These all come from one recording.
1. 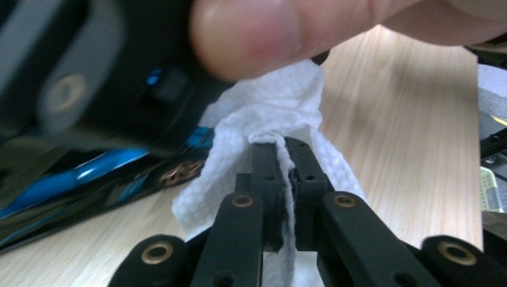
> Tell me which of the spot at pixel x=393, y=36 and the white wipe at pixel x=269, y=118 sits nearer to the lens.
the white wipe at pixel x=269, y=118
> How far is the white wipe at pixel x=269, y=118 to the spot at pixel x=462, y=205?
around 11.7 cm
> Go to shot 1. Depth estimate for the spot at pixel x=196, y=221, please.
around 9.2 cm
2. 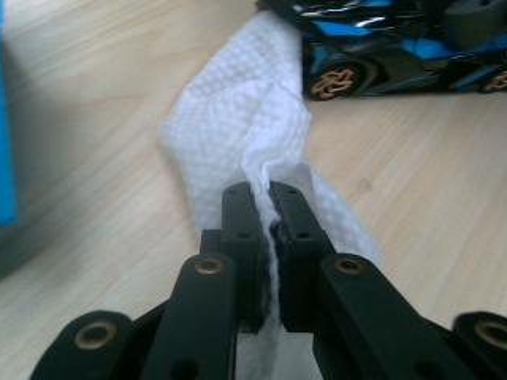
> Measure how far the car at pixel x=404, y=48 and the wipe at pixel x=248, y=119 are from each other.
around 7.9 cm
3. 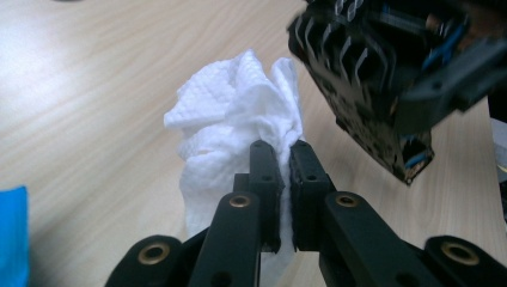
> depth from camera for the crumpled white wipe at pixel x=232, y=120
around 10.8 cm
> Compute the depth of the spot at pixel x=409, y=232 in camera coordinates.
around 20.3 cm
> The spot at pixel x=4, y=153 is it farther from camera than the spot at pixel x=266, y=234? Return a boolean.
true
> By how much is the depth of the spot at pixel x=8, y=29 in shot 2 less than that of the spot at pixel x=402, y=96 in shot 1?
3.3 cm
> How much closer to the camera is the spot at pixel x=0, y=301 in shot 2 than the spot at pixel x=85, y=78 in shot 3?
13.9 cm
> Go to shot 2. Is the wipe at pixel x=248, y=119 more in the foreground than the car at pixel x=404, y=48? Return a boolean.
true
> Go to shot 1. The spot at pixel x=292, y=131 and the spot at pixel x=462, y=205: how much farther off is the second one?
around 4.3 cm
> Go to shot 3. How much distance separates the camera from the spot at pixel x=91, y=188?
around 17.4 cm
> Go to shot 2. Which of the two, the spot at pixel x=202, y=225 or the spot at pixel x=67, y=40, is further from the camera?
the spot at pixel x=67, y=40
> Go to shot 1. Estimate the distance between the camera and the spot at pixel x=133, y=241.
around 9.5 cm
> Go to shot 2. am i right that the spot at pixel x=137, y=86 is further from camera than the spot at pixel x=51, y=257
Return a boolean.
true
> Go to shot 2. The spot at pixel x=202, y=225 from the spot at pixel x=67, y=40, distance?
around 9.8 cm
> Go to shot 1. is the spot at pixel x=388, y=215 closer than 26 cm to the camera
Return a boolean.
true
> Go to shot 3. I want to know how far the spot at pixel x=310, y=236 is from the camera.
around 7.7 cm
